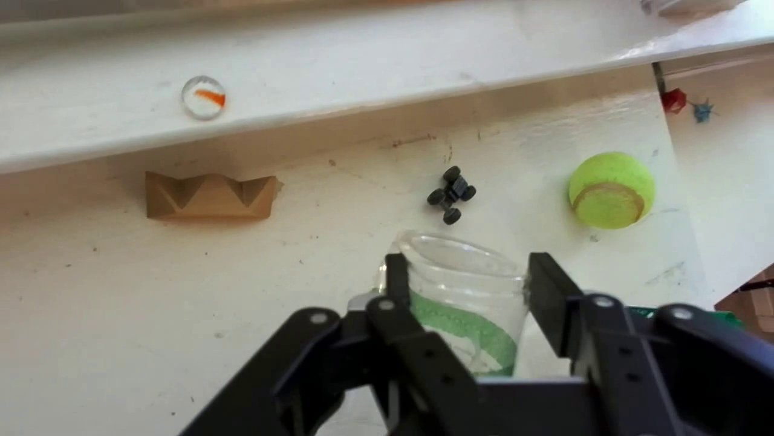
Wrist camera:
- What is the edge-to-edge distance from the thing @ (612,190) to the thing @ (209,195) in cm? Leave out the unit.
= 24
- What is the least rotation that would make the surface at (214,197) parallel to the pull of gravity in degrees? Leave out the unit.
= 86
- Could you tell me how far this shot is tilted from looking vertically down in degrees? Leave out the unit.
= 27
